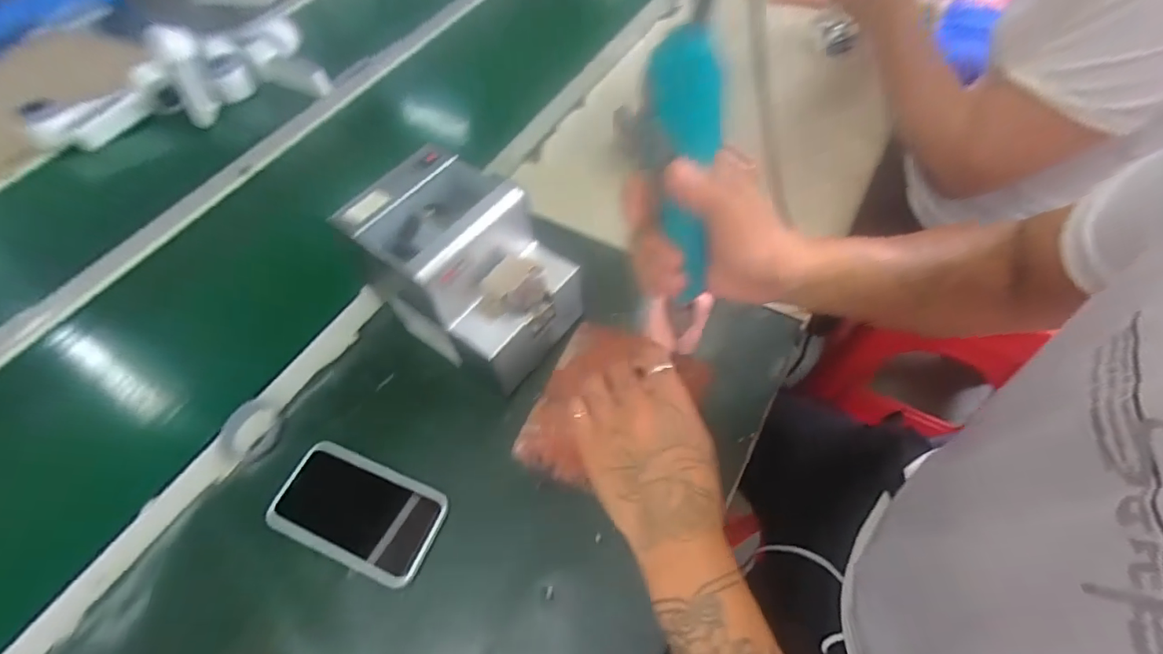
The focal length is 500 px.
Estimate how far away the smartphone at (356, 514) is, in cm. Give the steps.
Opposite edges: (288, 478), (429, 548)
Actual size across the line of sight ≈ 13.6 cm
Size in the image = √((429 − 288)² + (548 − 478)²) = 157 px
Depth = focal length × actual size / size in the image = 500 × 13.6 / 157 = 43.3 cm
